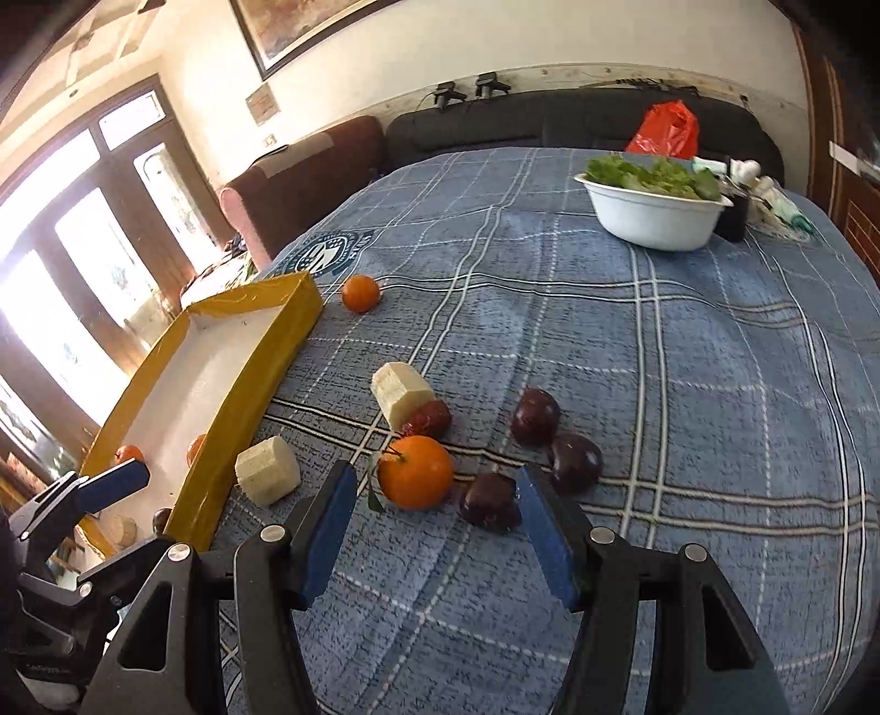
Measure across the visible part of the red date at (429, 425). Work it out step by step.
True size ≈ 2.1 cm
Opposite edges: (414, 410), (442, 438)
Size in the image = sqrt((442 - 414)^2 + (438 - 410)^2) = 40 px
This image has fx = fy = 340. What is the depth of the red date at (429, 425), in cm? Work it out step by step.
Depth = focal length * true size / size in the image = 340 * 2.1 / 40 = 17.9 cm
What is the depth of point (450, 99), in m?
1.22
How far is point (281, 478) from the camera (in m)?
0.17
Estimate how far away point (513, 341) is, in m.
0.22
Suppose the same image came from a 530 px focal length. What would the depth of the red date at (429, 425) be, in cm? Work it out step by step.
Depth = focal length * true size / size in the image = 530 * 2.1 / 40 = 27.8 cm
